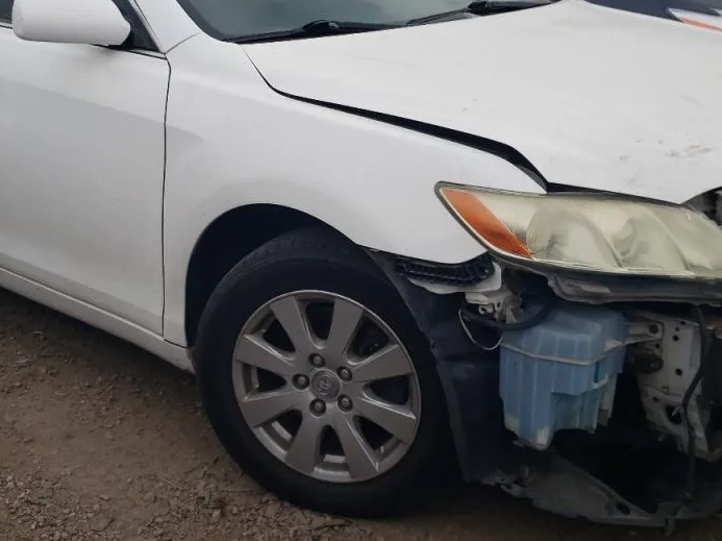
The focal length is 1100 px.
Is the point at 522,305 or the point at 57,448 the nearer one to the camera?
the point at 522,305

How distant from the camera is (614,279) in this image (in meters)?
2.31

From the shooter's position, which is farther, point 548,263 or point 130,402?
point 130,402

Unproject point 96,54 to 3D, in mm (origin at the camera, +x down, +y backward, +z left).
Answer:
(-613, -3065, 753)

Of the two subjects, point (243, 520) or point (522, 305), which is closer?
point (522, 305)

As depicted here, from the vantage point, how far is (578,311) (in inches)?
93.3

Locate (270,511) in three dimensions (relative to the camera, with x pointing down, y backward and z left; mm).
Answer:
(634, -2917, 241)

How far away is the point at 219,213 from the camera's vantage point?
279cm

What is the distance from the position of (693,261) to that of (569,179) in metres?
0.31

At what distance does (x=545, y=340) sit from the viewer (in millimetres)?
2343

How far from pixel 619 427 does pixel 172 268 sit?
1236mm

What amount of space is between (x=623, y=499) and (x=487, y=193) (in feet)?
2.55

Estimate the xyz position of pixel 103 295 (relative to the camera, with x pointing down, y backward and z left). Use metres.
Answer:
(0.07, -3.23, 0.76)

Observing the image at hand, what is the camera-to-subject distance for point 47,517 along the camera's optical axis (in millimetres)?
2911

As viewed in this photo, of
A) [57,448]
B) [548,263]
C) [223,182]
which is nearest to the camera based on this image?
[548,263]

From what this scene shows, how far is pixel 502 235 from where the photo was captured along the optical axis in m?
2.33

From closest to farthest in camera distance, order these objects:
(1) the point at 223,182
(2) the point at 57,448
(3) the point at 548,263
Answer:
(3) the point at 548,263, (1) the point at 223,182, (2) the point at 57,448

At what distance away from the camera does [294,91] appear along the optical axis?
2677 millimetres

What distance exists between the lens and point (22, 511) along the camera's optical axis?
2939 mm

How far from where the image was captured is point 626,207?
2.39m

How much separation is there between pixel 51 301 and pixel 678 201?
199 cm

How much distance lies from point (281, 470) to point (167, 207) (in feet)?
2.48

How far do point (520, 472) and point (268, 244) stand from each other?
2.69 ft
